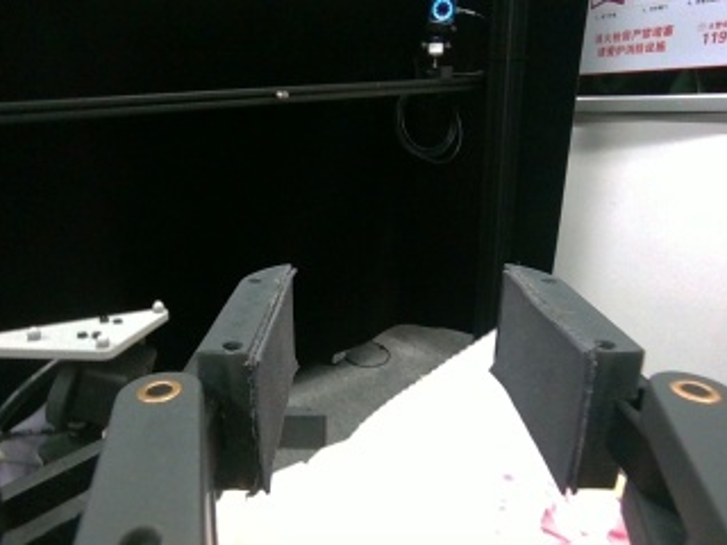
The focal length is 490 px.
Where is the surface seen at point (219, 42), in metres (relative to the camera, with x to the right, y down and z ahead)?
(-0.328, -0.524, 1.109)

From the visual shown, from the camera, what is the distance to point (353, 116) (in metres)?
1.399

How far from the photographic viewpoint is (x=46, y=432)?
23.1 centimetres

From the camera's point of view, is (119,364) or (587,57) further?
(587,57)

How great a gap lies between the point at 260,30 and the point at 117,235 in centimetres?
58.9

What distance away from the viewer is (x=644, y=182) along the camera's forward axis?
1449 millimetres

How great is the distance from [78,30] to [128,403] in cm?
115.7

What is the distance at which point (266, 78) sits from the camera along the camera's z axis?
1.192 m

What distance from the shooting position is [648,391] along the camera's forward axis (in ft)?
0.225

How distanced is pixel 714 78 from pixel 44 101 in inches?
60.38

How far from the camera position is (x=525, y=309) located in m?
0.090

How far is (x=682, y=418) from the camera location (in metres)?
0.062

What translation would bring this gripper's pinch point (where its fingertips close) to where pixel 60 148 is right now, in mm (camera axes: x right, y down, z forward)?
(-652, -272, 917)

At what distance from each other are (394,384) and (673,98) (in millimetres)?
1179

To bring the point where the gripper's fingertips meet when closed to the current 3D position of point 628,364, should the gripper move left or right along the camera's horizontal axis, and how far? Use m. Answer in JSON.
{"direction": "right", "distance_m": 0.031}

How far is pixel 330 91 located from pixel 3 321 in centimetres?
92.7

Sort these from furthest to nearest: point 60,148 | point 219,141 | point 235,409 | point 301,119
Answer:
point 301,119 → point 219,141 → point 60,148 → point 235,409

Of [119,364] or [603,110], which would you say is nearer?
[119,364]

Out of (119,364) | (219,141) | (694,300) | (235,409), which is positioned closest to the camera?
(235,409)

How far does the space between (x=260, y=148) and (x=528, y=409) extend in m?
1.272

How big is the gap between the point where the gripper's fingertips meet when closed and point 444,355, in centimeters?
177.6

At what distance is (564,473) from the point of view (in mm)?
79

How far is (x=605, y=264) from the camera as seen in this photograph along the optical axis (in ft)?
5.300

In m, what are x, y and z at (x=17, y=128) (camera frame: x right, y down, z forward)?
(-0.701, -0.292, 0.976)

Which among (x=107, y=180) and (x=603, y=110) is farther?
(x=603, y=110)

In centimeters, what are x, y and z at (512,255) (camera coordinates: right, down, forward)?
(47.4, -5.5, 158.3)

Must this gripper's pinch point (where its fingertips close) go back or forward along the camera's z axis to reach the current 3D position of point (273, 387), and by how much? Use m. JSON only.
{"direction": "back", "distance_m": 0.029}
